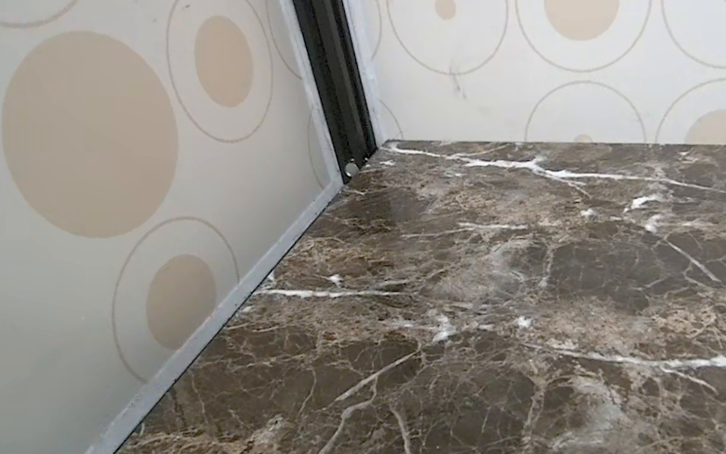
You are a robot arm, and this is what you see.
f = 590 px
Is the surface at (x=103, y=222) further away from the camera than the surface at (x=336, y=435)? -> Yes.
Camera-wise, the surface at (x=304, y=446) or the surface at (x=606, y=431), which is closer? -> surface at (x=606, y=431)
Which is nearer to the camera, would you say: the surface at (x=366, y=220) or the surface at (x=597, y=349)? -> surface at (x=597, y=349)
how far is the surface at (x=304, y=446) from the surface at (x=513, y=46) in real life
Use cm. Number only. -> 34
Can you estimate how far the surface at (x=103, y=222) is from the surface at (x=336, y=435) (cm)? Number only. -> 18
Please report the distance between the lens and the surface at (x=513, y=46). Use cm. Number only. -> 47
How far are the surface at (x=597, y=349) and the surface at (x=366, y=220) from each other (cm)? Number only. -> 20
